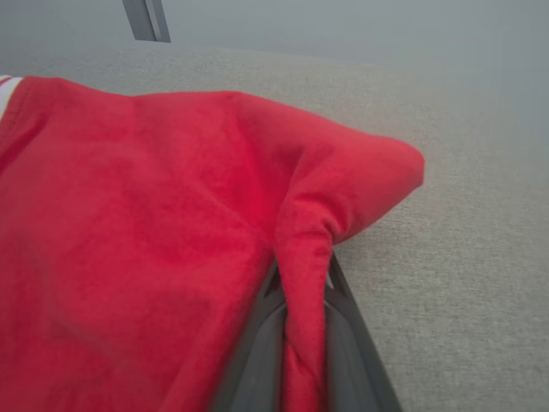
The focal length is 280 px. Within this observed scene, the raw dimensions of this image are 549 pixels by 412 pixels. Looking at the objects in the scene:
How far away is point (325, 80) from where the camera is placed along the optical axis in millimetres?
270

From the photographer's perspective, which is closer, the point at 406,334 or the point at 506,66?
the point at 406,334

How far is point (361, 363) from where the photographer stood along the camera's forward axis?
5.5 centimetres

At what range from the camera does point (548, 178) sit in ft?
0.63

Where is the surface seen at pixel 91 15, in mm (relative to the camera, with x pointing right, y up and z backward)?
(-347, 362, -580)

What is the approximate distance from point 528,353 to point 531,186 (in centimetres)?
13.1

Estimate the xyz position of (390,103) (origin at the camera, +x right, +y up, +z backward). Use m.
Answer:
(0.103, 0.091, -0.248)

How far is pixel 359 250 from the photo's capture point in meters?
0.14

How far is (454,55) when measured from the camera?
0.51m

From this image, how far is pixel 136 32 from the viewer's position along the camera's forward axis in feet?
1.96

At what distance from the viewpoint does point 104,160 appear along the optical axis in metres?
0.13

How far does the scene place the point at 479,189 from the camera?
0.18m

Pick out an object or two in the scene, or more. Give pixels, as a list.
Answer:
- garment (163, 201)

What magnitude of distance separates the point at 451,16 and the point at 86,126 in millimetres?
588

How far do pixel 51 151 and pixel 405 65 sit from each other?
1.940ft

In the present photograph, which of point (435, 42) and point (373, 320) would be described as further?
point (435, 42)

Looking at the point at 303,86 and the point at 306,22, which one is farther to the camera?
the point at 306,22

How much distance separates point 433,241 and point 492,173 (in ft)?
0.30
